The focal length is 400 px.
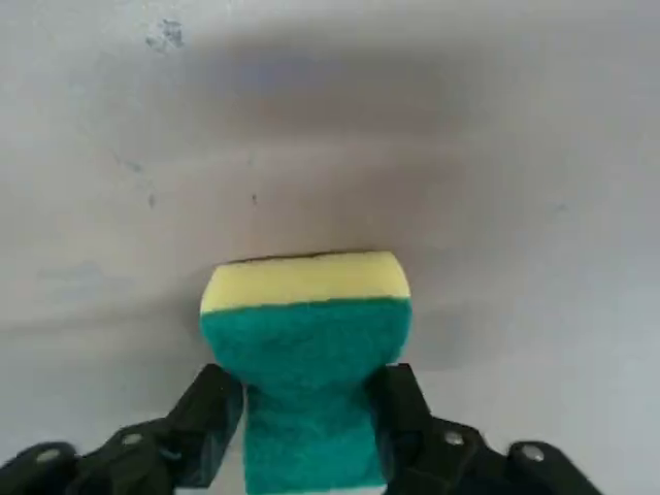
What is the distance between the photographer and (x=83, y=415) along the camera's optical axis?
180 mm

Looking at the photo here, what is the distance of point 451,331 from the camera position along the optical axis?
16.6cm

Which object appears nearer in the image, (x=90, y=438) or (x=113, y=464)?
(x=113, y=464)

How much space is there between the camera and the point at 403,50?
114 mm

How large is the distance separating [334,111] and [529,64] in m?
0.060

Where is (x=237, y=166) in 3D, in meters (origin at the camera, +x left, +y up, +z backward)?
(0.031, 0.028, -0.129)

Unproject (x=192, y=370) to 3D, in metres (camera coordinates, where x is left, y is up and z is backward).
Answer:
(0.060, -0.051, -0.170)

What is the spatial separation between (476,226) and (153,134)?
11.2 centimetres

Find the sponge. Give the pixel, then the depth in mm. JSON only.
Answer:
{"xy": [305, 362], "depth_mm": 133}

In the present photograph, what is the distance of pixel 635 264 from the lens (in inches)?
6.07

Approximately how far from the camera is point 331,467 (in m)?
0.160

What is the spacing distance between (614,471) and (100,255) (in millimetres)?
280

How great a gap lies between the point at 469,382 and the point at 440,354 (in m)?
0.024

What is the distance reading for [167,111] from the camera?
120 mm

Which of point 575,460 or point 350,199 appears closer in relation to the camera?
point 350,199

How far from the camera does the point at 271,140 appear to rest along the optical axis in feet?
0.411

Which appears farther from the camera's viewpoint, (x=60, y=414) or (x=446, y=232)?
(x=60, y=414)

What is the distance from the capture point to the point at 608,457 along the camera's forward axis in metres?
0.214
